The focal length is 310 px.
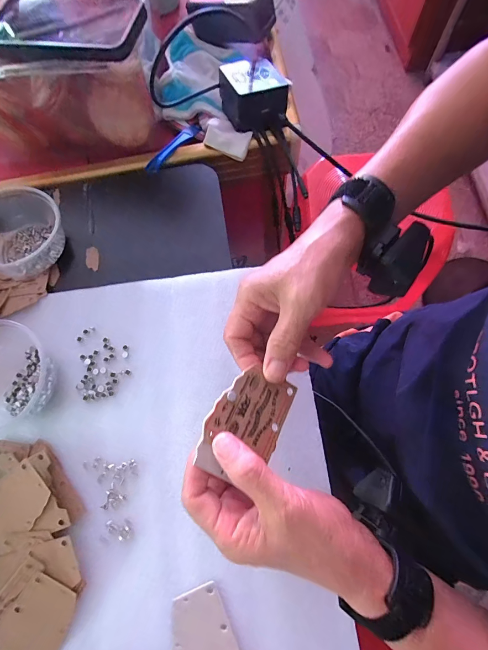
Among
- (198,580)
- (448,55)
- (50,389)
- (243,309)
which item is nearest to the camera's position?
(243,309)

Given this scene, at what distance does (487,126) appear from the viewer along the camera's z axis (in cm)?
27.1

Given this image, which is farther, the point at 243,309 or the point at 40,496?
the point at 40,496

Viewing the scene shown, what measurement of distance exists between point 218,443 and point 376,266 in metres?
0.18

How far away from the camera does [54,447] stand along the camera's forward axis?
0.32 m

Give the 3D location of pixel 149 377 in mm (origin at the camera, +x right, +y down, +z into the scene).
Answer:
(-101, 58, 332)

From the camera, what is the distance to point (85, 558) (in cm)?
27.8

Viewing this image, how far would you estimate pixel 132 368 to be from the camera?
1.099 ft

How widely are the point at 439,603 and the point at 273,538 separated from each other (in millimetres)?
136

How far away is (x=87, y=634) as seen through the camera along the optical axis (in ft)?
0.85

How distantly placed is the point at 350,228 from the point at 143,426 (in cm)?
26.6

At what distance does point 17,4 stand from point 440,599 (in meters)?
0.70

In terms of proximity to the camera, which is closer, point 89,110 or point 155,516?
point 155,516

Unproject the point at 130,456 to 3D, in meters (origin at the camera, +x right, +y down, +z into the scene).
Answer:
(-0.114, 0.135, 0.307)

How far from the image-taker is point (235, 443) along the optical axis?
0.671ft

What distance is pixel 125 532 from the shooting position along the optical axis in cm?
28.5

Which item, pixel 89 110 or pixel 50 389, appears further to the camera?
pixel 89 110

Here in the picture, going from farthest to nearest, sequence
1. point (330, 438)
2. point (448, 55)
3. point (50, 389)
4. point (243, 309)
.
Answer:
point (448, 55) → point (330, 438) → point (50, 389) → point (243, 309)

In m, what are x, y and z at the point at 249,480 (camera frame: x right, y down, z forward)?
(0.004, 0.098, 0.185)

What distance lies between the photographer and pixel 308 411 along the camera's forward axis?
1.046 ft

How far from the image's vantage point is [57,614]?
261mm

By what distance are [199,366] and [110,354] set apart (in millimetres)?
98

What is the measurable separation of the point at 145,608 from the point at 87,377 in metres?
0.23
